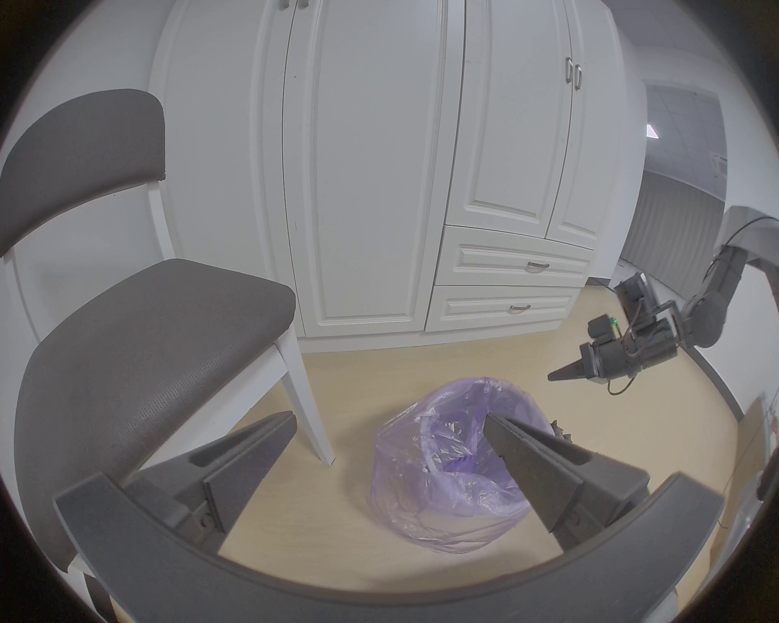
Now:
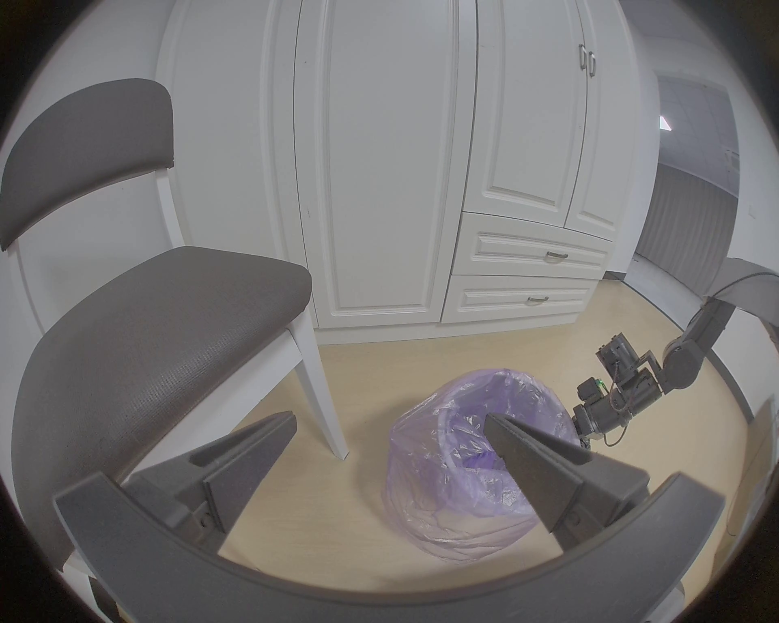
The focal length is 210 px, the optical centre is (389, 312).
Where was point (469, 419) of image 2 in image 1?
[450, 425]
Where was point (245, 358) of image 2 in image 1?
[236, 373]
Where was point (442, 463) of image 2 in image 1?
[423, 468]
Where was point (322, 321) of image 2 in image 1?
[309, 330]
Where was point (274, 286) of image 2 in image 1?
[261, 307]
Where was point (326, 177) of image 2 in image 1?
[312, 191]
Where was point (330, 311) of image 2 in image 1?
[317, 320]
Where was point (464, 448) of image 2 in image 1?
[446, 453]
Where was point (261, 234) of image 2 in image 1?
[250, 245]
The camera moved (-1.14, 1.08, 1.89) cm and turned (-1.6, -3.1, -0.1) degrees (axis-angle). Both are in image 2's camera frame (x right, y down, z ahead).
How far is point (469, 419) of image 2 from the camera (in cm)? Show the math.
Match in image 1: (450, 425)
Lens distortion: too large to triangulate
Estimated depth: about 30.9 cm
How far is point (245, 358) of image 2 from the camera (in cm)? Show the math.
Match in image 1: (236, 373)
Lens distortion: too large to triangulate
Estimated depth: about 12.1 cm
